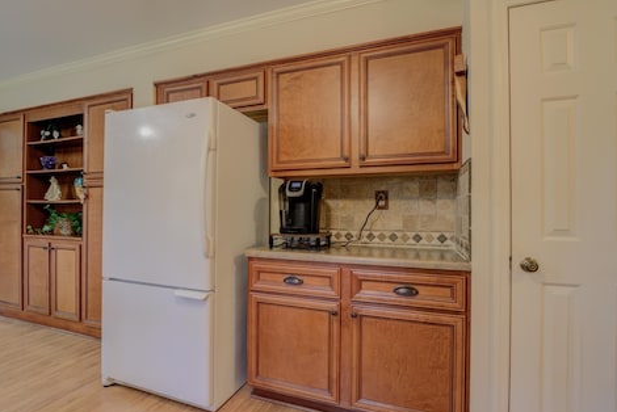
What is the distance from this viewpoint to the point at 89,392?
1.95 meters

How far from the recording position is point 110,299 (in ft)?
6.57

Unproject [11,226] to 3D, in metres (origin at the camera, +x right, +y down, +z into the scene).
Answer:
(-3.03, 0.21, 3.11)

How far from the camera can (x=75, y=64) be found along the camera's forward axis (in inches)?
116

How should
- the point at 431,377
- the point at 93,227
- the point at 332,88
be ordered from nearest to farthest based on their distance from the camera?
the point at 431,377 < the point at 332,88 < the point at 93,227

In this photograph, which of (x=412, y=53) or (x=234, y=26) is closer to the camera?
(x=412, y=53)

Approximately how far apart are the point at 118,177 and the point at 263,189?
0.94 meters

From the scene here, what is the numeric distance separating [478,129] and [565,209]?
478 millimetres

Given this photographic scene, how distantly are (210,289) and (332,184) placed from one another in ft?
3.62

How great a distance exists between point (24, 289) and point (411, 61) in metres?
3.88

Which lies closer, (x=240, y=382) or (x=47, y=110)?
(x=240, y=382)

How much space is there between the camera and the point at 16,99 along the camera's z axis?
3.22 m

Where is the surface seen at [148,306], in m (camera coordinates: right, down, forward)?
(-0.95, 0.60, 1.90)

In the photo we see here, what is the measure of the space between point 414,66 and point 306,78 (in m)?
0.62

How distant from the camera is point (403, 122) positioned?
1963mm

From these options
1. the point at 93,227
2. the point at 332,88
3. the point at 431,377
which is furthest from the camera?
the point at 93,227

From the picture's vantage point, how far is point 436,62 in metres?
1.93

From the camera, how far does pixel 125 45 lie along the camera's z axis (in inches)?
105

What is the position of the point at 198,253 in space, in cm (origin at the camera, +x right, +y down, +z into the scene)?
(-61, 26, 179)

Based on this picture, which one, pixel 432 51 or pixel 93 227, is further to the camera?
pixel 93 227

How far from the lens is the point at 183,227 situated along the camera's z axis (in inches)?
71.6

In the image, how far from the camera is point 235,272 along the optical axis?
2027mm

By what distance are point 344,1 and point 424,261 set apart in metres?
1.69
